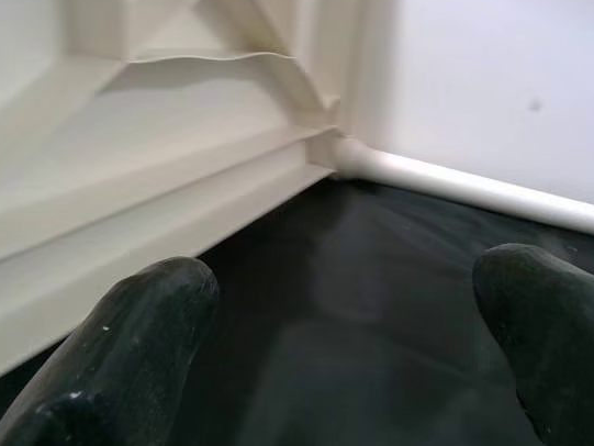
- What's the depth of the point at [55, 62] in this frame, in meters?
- Looks like 0.184 meters.
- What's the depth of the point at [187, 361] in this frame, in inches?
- That's 3.4 inches.
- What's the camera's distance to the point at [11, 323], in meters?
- 0.197 meters or so.
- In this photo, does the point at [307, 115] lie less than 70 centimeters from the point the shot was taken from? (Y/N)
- Y
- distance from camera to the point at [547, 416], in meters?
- 0.072 meters or so.
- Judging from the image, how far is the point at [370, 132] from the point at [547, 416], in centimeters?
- It comes to 46.4 centimeters.
